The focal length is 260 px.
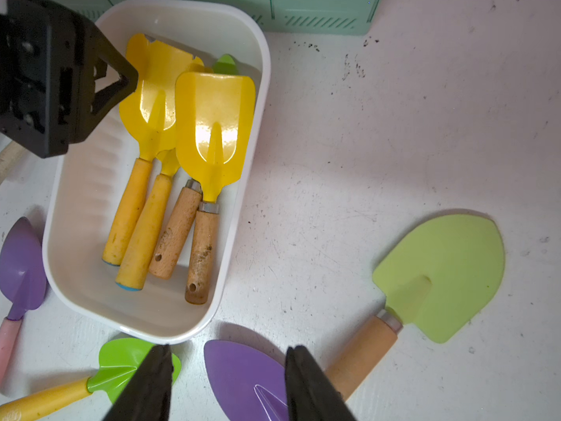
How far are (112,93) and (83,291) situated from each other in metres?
0.16

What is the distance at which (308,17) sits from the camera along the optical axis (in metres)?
0.24

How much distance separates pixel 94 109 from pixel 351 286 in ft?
0.80

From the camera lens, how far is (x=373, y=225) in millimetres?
253

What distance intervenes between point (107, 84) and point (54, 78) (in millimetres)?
79

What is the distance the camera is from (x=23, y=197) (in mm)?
263

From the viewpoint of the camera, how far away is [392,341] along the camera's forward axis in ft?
0.78

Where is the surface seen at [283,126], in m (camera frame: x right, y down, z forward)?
(0.001, -0.075, 0.257)

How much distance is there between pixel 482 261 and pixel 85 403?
0.41 m

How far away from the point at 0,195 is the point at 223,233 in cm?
28.2

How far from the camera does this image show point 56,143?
12.9cm

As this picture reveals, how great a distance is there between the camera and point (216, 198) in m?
0.25

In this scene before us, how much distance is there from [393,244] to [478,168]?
8.8 centimetres

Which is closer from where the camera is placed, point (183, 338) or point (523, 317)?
point (183, 338)

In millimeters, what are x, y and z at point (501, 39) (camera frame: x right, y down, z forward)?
(178, -131, 255)

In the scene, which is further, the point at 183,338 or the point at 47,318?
the point at 47,318

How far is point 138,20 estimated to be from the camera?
0.22 metres

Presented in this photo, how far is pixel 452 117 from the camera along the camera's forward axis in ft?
0.83

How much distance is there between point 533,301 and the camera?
248 millimetres

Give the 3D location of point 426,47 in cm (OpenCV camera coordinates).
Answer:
(12.4, -13.2, 25.7)
